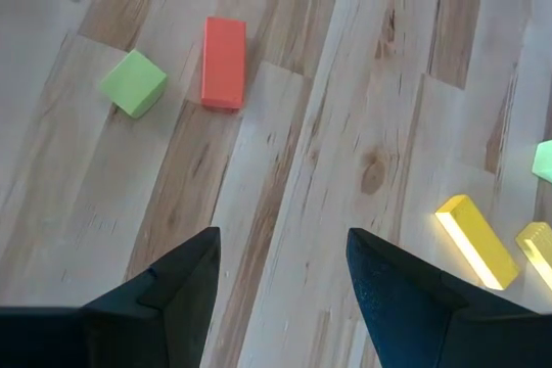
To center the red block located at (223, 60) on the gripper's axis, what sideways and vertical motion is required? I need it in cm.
3.6 centimeters left and 6.0 centimeters up.

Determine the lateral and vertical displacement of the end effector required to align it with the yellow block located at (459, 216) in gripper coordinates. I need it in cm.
14.5 centimeters right and 5.3 centimeters down.

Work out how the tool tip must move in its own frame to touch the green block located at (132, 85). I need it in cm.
9.3 centimeters left, 4.4 centimeters up and 12.7 centimeters forward.

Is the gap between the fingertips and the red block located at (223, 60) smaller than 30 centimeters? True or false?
True.

